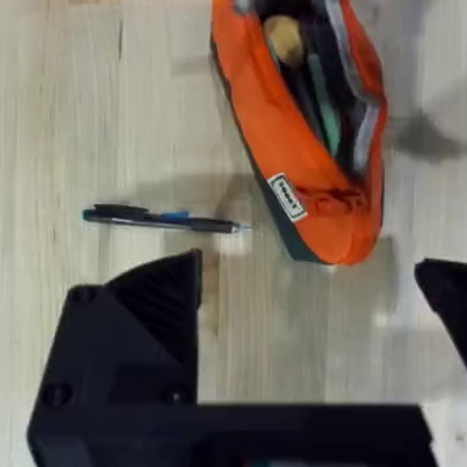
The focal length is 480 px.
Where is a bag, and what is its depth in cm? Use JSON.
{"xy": [304, 131], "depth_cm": 31.4}
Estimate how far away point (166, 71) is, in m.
0.404
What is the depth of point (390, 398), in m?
0.394
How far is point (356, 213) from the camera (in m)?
0.312
